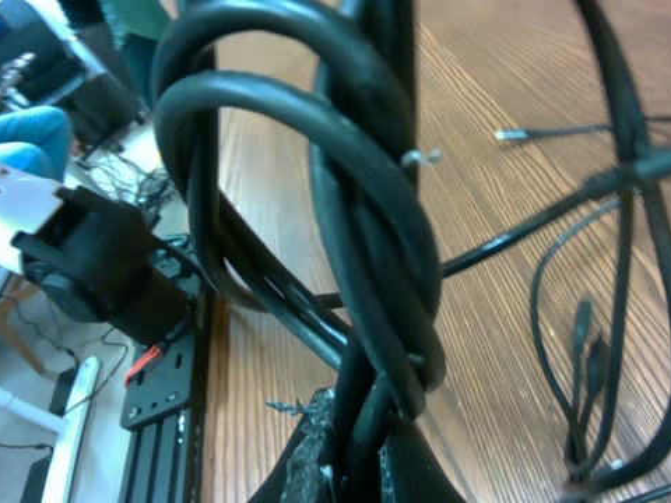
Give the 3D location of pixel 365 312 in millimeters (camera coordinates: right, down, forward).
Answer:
(5, 10, 73)

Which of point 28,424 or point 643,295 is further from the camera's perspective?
point 28,424

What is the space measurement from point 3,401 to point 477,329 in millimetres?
1832

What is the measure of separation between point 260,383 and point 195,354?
0.227 feet

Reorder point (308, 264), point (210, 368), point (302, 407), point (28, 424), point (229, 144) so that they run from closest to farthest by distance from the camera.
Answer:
point (302, 407) < point (210, 368) < point (308, 264) < point (229, 144) < point (28, 424)

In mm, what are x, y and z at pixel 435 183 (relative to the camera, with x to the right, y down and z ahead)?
(102, -69, 454)

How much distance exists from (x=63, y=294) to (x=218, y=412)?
0.151 meters

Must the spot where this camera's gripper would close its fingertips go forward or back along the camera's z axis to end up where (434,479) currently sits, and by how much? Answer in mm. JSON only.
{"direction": "back", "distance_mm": 35}

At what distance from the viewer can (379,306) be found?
2.92 inches

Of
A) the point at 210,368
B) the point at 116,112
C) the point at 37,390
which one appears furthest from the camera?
the point at 116,112

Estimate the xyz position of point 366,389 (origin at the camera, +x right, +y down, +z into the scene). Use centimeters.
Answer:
(0.6, 2.4, 8.0)

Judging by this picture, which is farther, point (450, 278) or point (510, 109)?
point (510, 109)

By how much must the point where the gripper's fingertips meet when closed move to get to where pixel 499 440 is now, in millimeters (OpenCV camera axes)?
(94, 83, 179)

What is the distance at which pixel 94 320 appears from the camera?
374 millimetres

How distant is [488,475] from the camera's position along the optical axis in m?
0.264

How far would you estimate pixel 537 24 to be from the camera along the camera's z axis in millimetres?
568

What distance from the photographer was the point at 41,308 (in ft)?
7.774

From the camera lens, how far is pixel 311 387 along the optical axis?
36.2 centimetres

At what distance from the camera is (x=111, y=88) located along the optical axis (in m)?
3.342

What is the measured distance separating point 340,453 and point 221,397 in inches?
13.93

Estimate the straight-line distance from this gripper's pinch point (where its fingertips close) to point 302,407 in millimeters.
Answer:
274

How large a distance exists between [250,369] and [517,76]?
0.435 meters

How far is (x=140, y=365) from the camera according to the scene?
16.76 inches

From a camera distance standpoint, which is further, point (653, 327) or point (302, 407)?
point (302, 407)

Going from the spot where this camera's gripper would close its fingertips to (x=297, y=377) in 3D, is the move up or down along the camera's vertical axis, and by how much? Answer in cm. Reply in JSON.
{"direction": "down", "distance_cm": 6.9}

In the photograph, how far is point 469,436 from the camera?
11.16 inches
